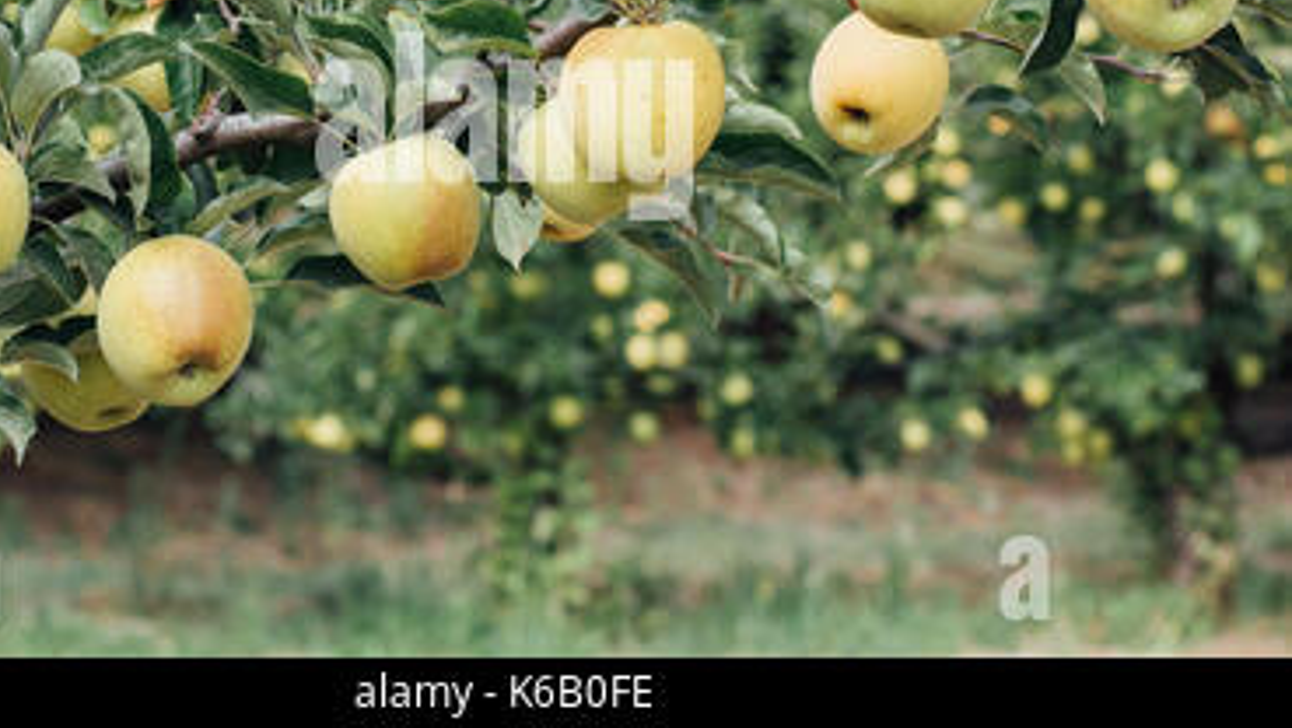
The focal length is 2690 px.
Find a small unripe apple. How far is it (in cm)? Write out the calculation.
Pixel: (176, 320)
Edge pixels: (162, 404), (187, 236)
Apparent size = sqrt((187 - 162)^2 + (404 - 236)^2) = 170 px
True size ≈ 7.9 cm
Distance from the camera = focal length * true size / apparent size = 2690 * 7.9 / 170 = 125.0 cm
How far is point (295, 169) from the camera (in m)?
1.325
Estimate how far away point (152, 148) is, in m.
1.266
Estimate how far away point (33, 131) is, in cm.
128.5
